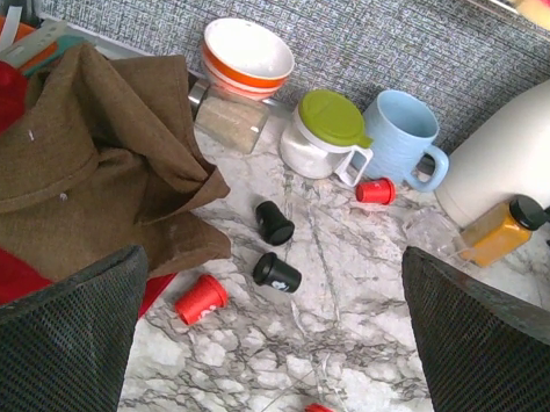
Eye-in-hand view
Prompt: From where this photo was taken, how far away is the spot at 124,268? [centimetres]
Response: 13

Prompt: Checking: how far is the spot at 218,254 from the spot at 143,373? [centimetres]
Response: 12

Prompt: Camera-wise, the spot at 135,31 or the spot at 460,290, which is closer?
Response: spot at 460,290

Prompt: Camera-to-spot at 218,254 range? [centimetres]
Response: 44

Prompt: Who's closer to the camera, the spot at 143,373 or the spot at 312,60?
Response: spot at 143,373

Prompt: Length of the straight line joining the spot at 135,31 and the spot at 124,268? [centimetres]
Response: 56

